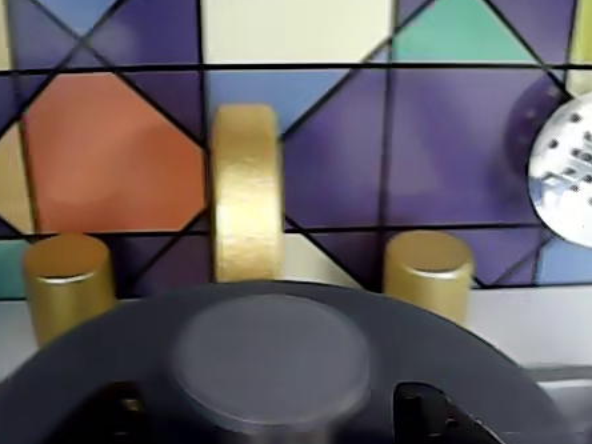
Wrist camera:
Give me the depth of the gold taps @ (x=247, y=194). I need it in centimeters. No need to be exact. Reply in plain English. It's roughly 19 cm from the lens.
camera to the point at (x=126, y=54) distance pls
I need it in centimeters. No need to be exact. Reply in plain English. About 24 cm from the camera.
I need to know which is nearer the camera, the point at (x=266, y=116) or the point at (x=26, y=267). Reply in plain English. It's the point at (x=266, y=116).
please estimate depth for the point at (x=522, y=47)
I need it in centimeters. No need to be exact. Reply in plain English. 25 cm.
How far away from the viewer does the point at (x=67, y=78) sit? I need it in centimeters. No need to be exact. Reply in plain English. Approximately 24 cm.
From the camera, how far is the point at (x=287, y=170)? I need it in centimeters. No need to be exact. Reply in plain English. The point at (x=287, y=170) sits about 26 cm away.
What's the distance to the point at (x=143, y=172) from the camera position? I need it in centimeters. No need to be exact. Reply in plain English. It's about 26 cm away.
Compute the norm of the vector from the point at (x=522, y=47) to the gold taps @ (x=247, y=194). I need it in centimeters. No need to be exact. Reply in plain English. Somewhere around 11 cm.
